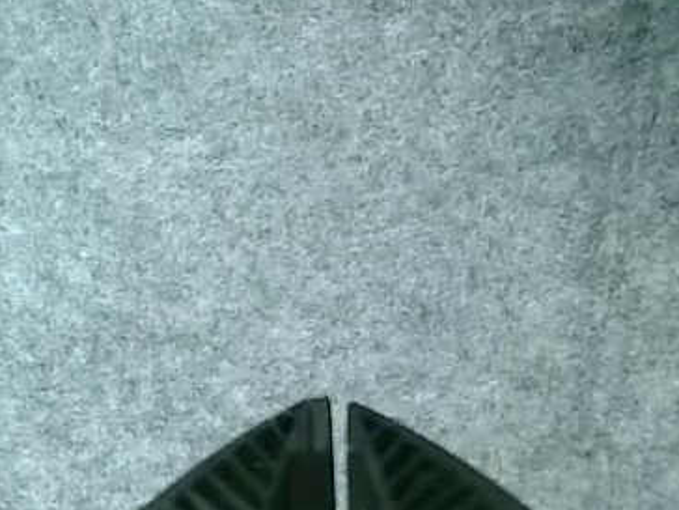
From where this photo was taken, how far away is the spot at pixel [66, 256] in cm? 26.3 cm
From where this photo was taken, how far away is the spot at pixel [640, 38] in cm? 20.7 cm
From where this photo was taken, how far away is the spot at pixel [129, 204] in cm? 25.3 cm
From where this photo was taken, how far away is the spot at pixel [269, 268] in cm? 24.6 cm
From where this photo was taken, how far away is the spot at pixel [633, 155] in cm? 21.3 cm
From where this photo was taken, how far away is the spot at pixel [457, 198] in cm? 22.7 cm
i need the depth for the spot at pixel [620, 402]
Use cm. 22.8 cm
